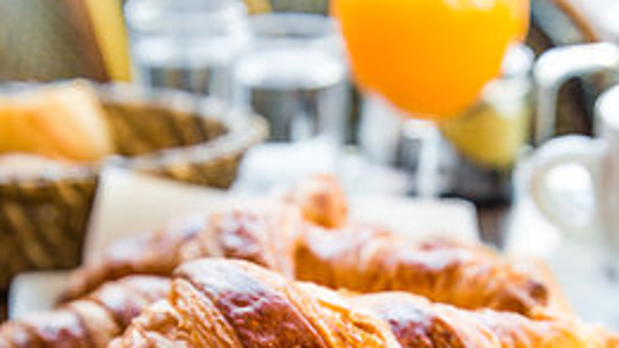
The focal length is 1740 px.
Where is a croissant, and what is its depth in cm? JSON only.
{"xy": [367, 258], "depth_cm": 52.5}
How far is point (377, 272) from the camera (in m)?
0.522
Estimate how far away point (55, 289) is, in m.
0.586
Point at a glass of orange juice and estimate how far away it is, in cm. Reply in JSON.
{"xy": [429, 10], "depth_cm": 67.2}
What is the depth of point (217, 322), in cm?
44.7
